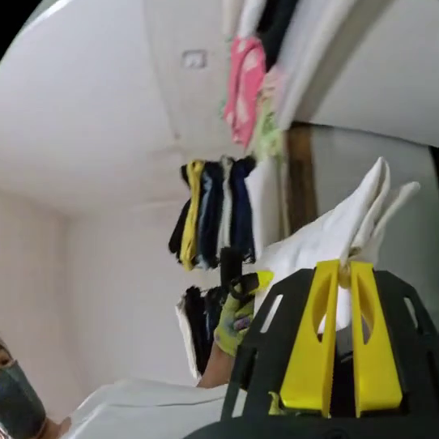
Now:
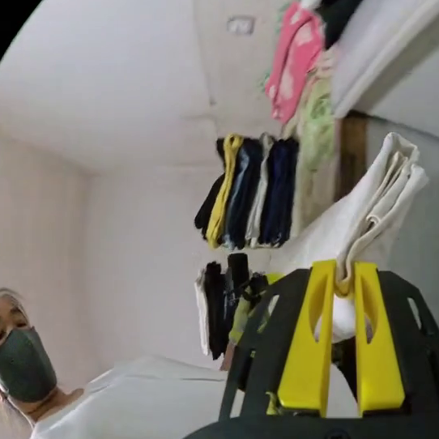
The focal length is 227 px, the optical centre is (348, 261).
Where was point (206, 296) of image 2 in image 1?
[188, 319]
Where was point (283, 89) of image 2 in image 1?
[240, 114]
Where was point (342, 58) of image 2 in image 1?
[280, 76]
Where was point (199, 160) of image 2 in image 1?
[171, 194]
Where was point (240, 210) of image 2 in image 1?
[209, 230]
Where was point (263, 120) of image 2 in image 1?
[226, 146]
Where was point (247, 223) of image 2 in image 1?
[217, 241]
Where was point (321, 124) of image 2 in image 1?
[270, 139]
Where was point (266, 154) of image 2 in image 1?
[227, 174]
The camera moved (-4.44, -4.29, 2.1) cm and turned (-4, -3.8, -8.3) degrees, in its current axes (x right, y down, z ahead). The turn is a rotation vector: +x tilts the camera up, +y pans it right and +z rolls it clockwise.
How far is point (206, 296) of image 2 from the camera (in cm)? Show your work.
In image 1: (188, 319)
Lens distortion: too large to triangulate
Depth ≈ 67.5 cm
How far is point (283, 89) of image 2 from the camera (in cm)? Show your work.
In image 1: (240, 114)
Lens distortion: too large to triangulate
Depth ≈ 61.8 cm
